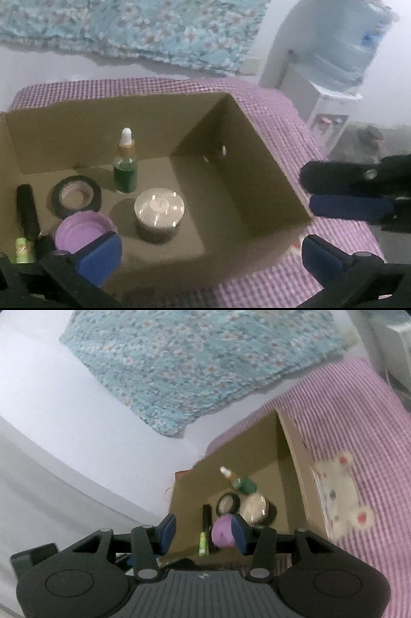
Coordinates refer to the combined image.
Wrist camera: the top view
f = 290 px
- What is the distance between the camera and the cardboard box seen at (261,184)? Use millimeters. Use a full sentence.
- The distance between the lens and the cardboard box seen at (261,184) is 341 mm.
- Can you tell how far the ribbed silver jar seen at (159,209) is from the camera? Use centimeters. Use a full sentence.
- The ribbed silver jar seen at (159,209) is at a depth of 32 cm.
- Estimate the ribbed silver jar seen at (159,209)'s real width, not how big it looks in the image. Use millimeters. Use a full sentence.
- In reality, the ribbed silver jar seen at (159,209) is 53 mm wide.
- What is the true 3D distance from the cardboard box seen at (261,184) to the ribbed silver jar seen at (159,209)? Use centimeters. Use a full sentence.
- A straight line from the cardboard box seen at (261,184) to the ribbed silver jar seen at (159,209) would be 12 cm long.
